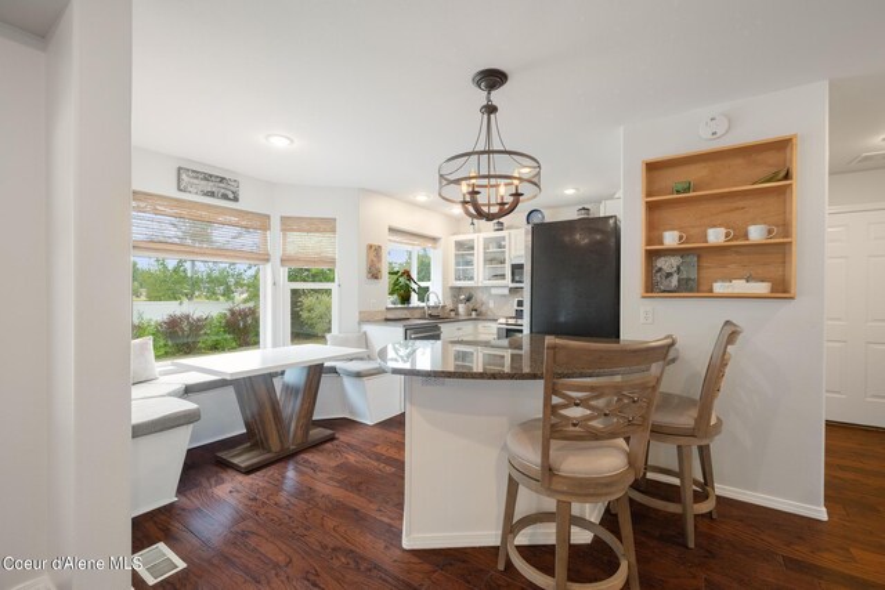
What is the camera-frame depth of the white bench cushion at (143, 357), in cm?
295.1
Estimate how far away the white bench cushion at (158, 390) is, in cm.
276.2
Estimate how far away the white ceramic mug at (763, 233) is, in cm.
221.2
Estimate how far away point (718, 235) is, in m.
2.331
